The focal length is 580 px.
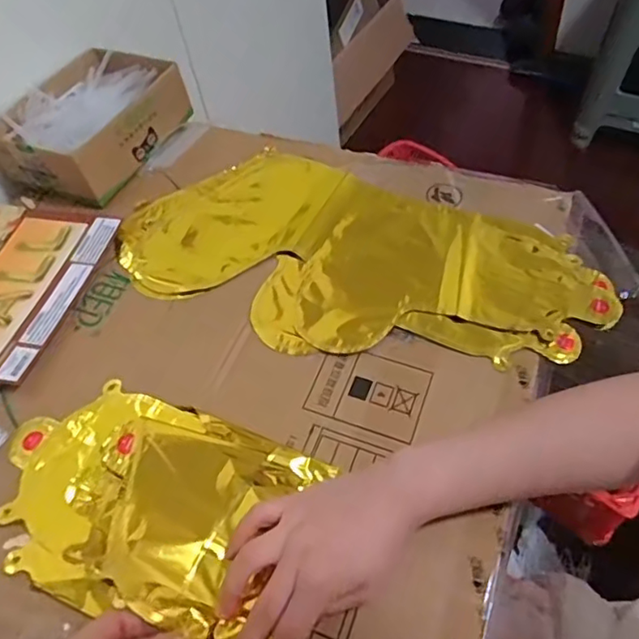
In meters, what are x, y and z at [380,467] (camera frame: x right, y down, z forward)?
(0.043, 0.100, 0.401)

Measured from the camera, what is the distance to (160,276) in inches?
22.23

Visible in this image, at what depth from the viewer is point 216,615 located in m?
0.392

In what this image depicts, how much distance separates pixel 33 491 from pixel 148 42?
0.719 metres

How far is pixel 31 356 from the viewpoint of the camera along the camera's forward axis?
1.701ft

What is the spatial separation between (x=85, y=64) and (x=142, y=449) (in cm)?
49.5

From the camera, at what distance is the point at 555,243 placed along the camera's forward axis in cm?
54.8

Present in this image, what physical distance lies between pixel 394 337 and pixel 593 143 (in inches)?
71.83

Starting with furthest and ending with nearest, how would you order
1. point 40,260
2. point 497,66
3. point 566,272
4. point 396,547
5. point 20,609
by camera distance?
point 497,66, point 40,260, point 566,272, point 20,609, point 396,547

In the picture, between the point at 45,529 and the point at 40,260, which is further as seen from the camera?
the point at 40,260

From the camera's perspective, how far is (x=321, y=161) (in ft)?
2.149

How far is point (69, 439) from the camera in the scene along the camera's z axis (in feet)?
1.556

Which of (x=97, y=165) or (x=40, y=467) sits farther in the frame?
(x=97, y=165)

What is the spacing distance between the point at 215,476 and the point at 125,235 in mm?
289

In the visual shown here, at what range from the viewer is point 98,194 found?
618 millimetres

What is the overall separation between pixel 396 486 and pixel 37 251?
42.9cm

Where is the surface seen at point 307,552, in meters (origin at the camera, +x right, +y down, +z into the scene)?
(-0.006, 0.142, 0.372)

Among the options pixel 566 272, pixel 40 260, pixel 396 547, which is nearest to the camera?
pixel 396 547

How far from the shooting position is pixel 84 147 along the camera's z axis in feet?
1.933

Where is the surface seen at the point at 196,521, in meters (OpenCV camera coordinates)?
(-0.083, 0.139, 0.423)

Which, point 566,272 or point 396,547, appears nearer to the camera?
point 396,547

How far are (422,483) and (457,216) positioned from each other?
29.8 centimetres

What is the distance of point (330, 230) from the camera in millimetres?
565
